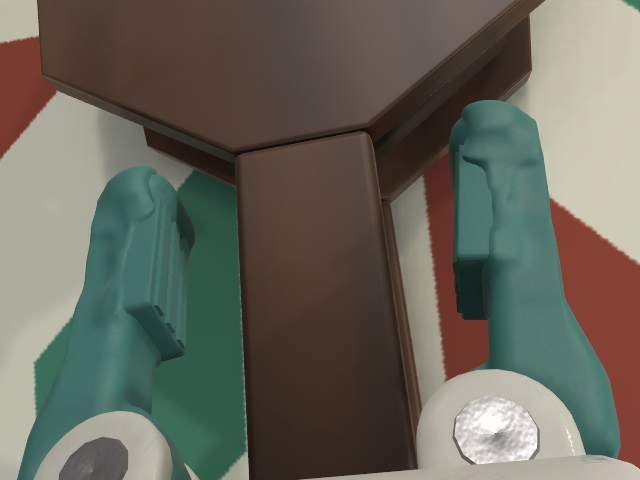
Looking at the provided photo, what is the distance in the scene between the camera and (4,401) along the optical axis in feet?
0.615

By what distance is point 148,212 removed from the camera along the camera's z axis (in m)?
0.111

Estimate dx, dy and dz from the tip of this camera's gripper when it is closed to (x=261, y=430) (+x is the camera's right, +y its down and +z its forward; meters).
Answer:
(-0.008, 0.045, -0.029)

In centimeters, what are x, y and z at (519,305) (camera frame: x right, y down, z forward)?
(2.8, 0.9, 7.7)

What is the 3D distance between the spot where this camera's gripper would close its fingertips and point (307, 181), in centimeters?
1.5

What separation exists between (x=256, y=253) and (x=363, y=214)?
0.021 meters

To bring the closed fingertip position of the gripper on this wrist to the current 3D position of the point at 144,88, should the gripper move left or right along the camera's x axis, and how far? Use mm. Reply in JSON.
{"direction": "left", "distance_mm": 37}

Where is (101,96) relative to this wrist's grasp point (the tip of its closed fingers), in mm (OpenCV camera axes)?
(-47, -19, 2)

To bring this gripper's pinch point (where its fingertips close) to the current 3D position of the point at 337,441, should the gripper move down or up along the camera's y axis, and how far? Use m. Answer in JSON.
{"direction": "down", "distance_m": 0.046}

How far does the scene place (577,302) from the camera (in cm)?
15.9

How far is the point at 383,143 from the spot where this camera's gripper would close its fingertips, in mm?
40

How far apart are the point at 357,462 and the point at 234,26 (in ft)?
0.304

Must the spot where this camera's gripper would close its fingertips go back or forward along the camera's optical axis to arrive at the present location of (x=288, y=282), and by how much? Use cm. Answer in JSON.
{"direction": "back", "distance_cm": 2.1}

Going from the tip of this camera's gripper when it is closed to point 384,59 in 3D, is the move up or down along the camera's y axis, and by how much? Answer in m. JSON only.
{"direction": "up", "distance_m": 0.023}

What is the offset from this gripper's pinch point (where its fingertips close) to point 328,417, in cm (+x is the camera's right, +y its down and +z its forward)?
(0.3, 4.3, -3.0)

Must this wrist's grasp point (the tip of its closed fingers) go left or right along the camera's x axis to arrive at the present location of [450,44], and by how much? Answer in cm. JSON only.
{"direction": "right", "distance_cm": 2.7}

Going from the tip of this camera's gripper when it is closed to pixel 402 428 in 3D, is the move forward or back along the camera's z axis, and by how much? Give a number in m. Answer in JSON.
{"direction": "back", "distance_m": 0.033}

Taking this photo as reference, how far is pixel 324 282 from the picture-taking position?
0.100 metres

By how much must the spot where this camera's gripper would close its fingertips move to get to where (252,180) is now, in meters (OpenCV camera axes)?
(-0.012, 0.002, -0.013)
